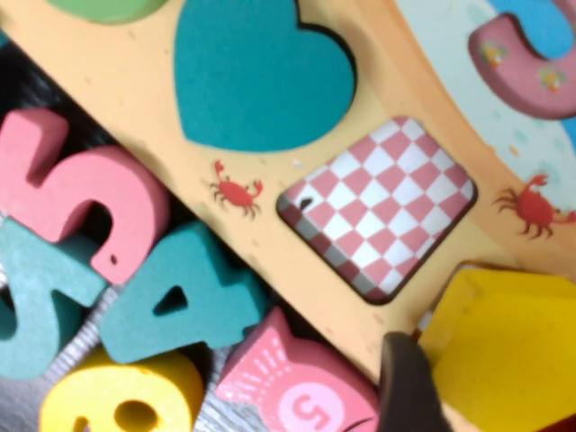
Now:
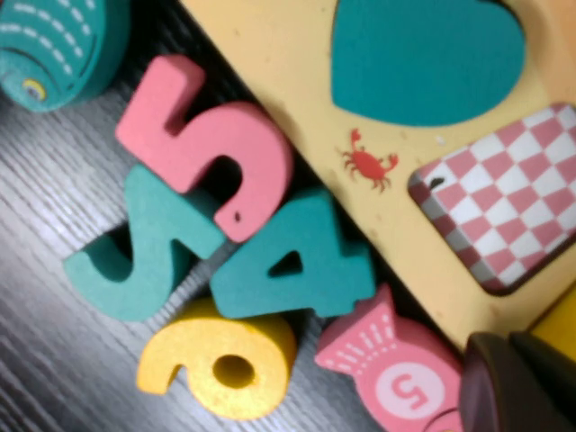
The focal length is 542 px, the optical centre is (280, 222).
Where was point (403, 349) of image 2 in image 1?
[298, 370]
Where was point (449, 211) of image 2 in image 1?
[322, 229]
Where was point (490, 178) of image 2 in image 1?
[353, 194]
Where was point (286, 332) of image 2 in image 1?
[188, 370]
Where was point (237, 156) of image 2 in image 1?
[103, 198]
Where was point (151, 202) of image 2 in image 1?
[26, 256]
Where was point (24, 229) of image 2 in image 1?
out of view
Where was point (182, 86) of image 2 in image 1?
[39, 137]
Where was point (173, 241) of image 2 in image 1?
[53, 292]
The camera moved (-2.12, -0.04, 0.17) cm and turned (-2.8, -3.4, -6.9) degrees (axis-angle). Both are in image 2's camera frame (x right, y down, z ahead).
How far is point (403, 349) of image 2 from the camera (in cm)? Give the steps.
Match in image 1: (298, 370)
Lens distortion: small
With the camera's turn undone = (298, 370) rotated by (2.8, 3.4, 6.9) degrees = (314, 345)
Parallax in x = 314 - 403 = -89 px
Pixels from centre = 314 - 280 = 34 px
Depth = (focal length * move right - pixels from centre * move ahead) / parallax = (542 * (-2.12) - 34 * 0.17) / (-89) = (-1149.04 - 5.78) / (-89) = -1154.82 / (-89) = 13.0 cm
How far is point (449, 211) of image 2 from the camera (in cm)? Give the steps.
Match in image 1: (322, 229)
Lens distortion: small
With the camera's turn undone = (322, 229) rotated by (2.8, 3.4, 6.9) degrees = (355, 209)
Parallax in x = 355 - 449 = -94 px
Pixels from centre = 355 - 280 = 75 px
Depth = (focal length * move right - pixels from centre * move ahead) / parallax = (542 * (-2.12) - 75 * 0.17) / (-94) = (-1149.04 - 12.75) / (-94) = -1161.79 / (-94) = 12.4 cm
